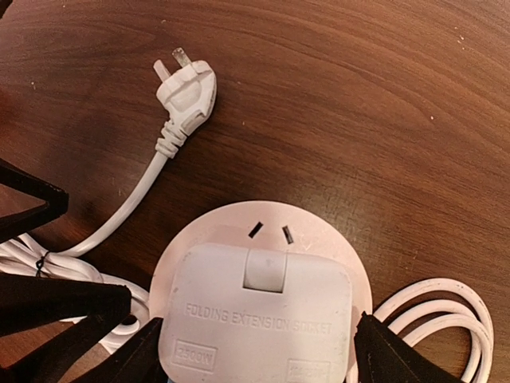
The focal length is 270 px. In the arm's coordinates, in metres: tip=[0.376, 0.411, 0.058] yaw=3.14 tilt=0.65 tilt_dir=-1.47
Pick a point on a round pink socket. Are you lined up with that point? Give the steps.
Round pink socket: pixel (319, 231)
Spot straight below the gripper: (263, 334)
Offset right in the picture ≈ 0.024 m
Offset up in the picture ≈ 0.040 m
Picture right, in the arm's axes = (cos(yaw), sin(yaw)) = (cos(3.14), sin(3.14)) = (-1.000, 0.002)
Picture up, in the arm's axes = (-sin(yaw), cos(yaw)) = (-0.002, -1.000)
Move = offset right × picture right + offset up × picture up = 0.024 × (-1.000, 0.002) + 0.040 × (-0.002, -1.000) = (-0.024, -0.040) m
New position = tip + move = (0.376, 0.411) + (-0.024, -0.040) = (0.352, 0.371) m
Distance to move = √((-0.024)² + (-0.040)²) = 0.047 m
Lined up (within 0.02 m)? 0.047 ≥ 0.02, so no
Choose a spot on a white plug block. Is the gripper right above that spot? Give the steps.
White plug block: pixel (255, 311)
Spot straight below the gripper: (263, 334)
Offset right in the picture ≈ -0.001 m
Offset up in the picture ≈ 0.012 m
Picture right, in the arm's axes = (cos(yaw), sin(yaw)) = (cos(3.14), sin(3.14)) = (-1.000, 0.002)
Picture up, in the arm's axes = (-sin(yaw), cos(yaw)) = (-0.002, -1.000)
Move = offset right × picture right + offset up × picture up = -0.001 × (-1.000, 0.002) + 0.012 × (-0.002, -1.000) = (0.001, -0.012) m
New position = tip + move = (0.376, 0.411) + (0.001, -0.012) = (0.377, 0.399) m
Distance to move = √(0.001² + (-0.012)²) = 0.012 m
Lined up (within 0.02 m)? 0.012 < 0.02, so yes
